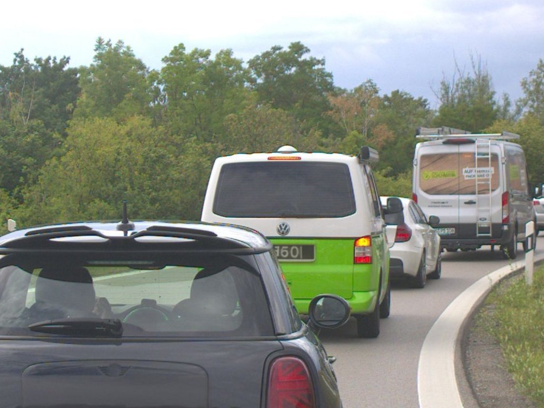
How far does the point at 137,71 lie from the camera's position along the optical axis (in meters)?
71.1

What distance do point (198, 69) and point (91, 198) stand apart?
1456cm

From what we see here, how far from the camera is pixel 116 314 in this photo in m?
8.25

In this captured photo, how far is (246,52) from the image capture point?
241ft

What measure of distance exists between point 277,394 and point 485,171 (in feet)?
102

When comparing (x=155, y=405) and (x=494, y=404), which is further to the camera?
(x=494, y=404)

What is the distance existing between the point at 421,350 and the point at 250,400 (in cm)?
1163

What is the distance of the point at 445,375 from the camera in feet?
52.0

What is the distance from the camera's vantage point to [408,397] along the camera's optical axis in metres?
14.2

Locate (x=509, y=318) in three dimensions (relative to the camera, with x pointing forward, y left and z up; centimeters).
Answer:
(2306, -292, -140)

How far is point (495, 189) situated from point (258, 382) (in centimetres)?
3111

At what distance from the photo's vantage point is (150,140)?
188ft

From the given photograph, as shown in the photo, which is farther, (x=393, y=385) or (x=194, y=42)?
(x=194, y=42)

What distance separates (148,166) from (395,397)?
43213 millimetres

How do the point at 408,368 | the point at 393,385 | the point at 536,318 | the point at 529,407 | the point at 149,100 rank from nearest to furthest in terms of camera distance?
the point at 529,407 → the point at 393,385 → the point at 408,368 → the point at 536,318 → the point at 149,100

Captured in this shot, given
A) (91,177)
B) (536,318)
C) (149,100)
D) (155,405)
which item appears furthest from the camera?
(149,100)

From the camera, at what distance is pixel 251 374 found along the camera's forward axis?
6626mm

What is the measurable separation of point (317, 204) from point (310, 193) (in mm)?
129

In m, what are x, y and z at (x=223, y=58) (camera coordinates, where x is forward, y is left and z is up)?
(72.30, 1.87, 5.62)

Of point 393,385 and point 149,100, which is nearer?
point 393,385

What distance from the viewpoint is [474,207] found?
123 ft

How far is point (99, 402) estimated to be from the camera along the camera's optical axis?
660 centimetres

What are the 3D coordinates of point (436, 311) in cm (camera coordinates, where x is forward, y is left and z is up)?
(2366, -207, -135)
